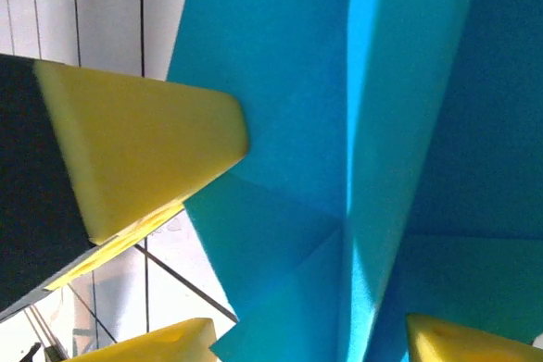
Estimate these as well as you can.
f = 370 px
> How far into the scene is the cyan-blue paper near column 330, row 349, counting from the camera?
9 centimetres
